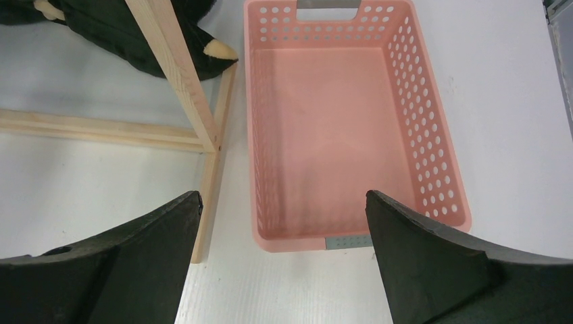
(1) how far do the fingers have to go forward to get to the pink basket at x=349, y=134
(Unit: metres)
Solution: 0.191
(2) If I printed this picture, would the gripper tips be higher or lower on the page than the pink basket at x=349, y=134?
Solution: lower
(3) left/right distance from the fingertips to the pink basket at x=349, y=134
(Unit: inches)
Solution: 3.4 right
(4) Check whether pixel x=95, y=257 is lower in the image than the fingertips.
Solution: yes
